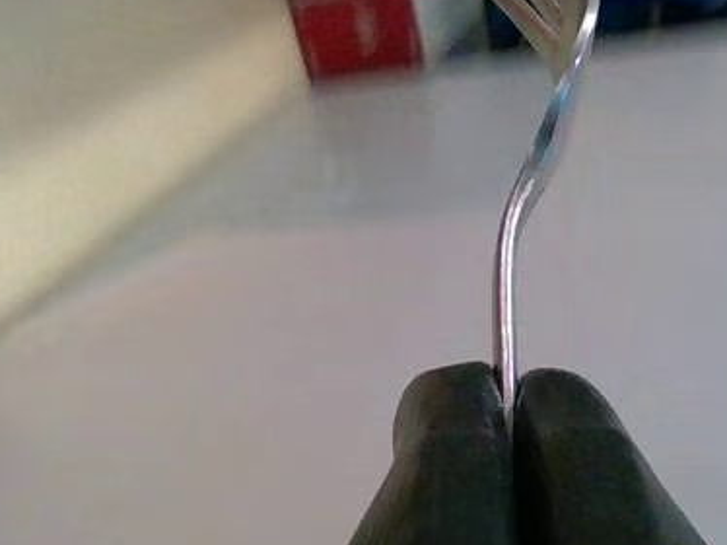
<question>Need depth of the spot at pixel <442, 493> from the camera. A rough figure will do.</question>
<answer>about 7 centimetres</answer>
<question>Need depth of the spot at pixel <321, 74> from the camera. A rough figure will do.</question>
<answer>about 91 centimetres</answer>
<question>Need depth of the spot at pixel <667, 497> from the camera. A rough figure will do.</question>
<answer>about 7 centimetres</answer>
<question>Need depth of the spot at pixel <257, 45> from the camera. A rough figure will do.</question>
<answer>about 85 centimetres</answer>
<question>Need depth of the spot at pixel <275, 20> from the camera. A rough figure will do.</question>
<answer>about 87 centimetres</answer>
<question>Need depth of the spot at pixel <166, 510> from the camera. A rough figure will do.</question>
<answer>about 31 centimetres</answer>
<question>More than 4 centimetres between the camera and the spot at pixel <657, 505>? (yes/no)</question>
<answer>yes</answer>
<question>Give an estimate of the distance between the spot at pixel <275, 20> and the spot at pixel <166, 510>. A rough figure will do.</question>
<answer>about 66 centimetres</answer>
